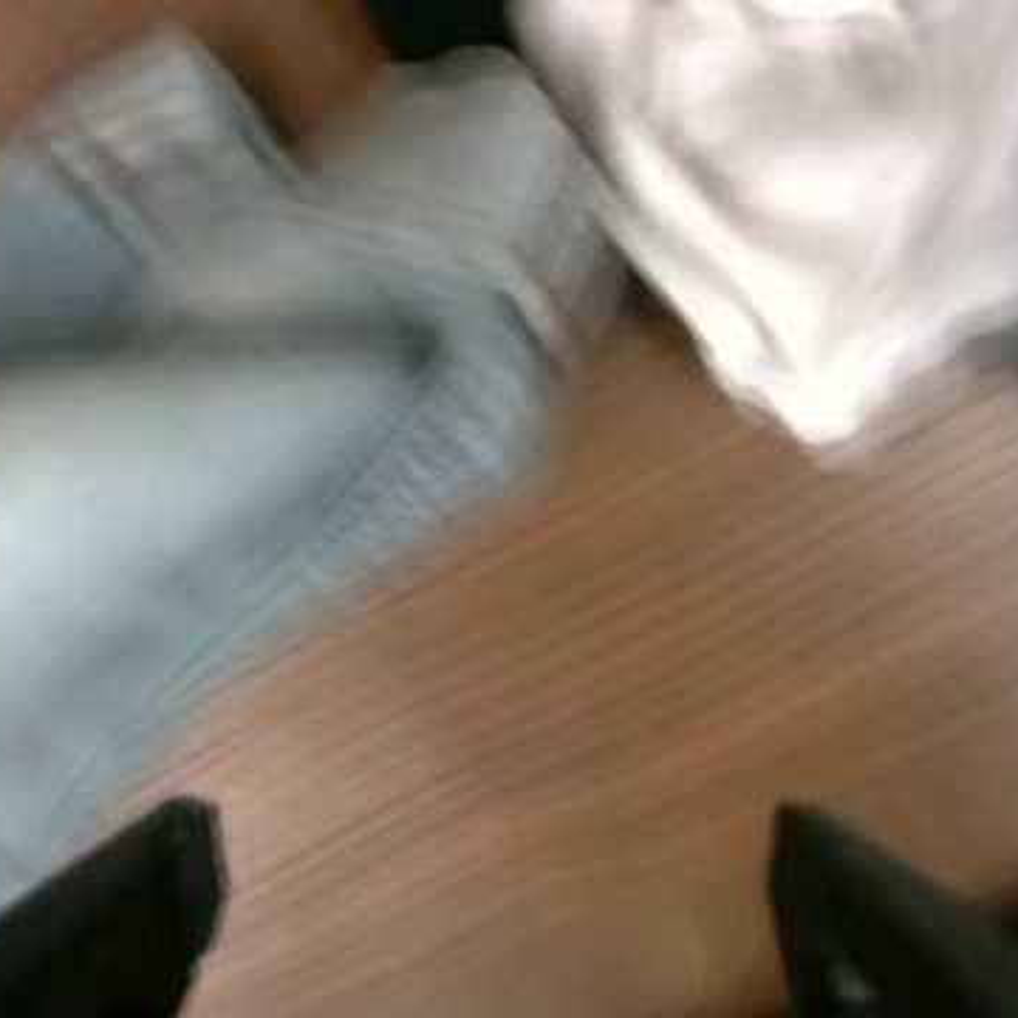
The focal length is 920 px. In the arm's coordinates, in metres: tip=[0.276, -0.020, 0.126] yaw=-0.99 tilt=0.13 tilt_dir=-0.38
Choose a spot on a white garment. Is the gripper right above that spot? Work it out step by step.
White garment: pixel (914, 171)
Going straight down, the gripper lands at: (438, 459)
Error right in the picture ≈ 0.106 m
Error up in the picture ≈ 0.065 m
Picture right, in the arm's axes = (cos(yaw), sin(yaw)) = (cos(-0.99), sin(-0.99)) = (0.549, -0.836)
Picture up, in the arm's axes = (-sin(yaw), cos(yaw)) = (0.836, 0.549)
Move = error right * picture right + error up * picture up = 0.106 * (0.549, -0.836) + 0.065 * (0.836, 0.549) = (0.113, -0.053) m
New position = tip + move = (0.276, -0.020) + (0.113, -0.053) = (0.389, -0.073) m
Length of the move = sqrt(0.113^2 + (-0.053)^2) = 0.125 m
Lined up (within 0.02 m)? 0.125 >= 0.02, so no
